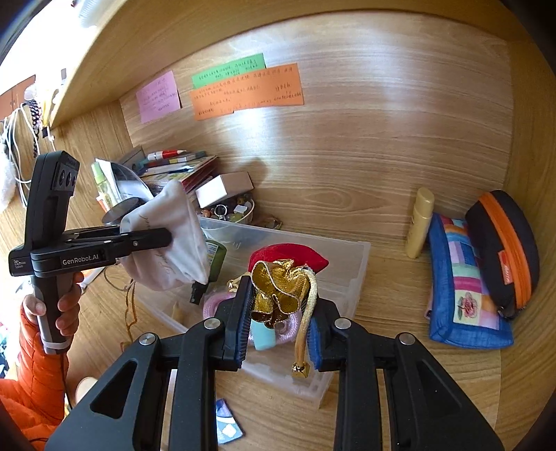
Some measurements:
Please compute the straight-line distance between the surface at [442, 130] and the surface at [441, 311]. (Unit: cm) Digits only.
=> 22.1
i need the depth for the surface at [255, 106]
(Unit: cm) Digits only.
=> 29.1
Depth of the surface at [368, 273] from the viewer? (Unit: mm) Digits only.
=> 276
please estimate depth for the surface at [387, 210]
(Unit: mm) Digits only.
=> 302
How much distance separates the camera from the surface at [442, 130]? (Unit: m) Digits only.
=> 0.194
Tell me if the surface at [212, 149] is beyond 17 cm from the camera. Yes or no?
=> yes
